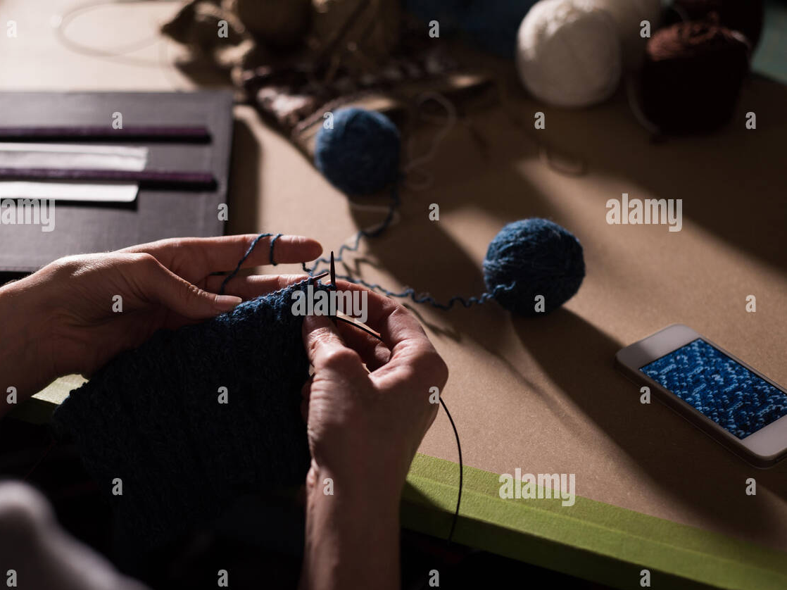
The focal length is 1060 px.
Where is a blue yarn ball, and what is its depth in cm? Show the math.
Location: (533, 265)
Endpoints: (485, 280), (583, 252)
Apparent size = sqrt((583 - 485)^2 + (280 - 252)^2) = 102 px
True size ≈ 7.2 cm
Depth = focal length * true size / apparent size = 1060 * 7.2 / 102 = 74.8 cm
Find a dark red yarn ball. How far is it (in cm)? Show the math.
Location: (693, 76)
Endpoints: (661, 130), (723, 27)
Apparent size = sqrt((723 - 661)^2 + (130 - 27)^2) = 120 px
True size ≈ 10.5 cm
Depth = focal length * true size / apparent size = 1060 * 10.5 / 120 = 92.8 cm
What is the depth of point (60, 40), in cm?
120.0
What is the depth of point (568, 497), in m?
0.660
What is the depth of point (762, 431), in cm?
67.9
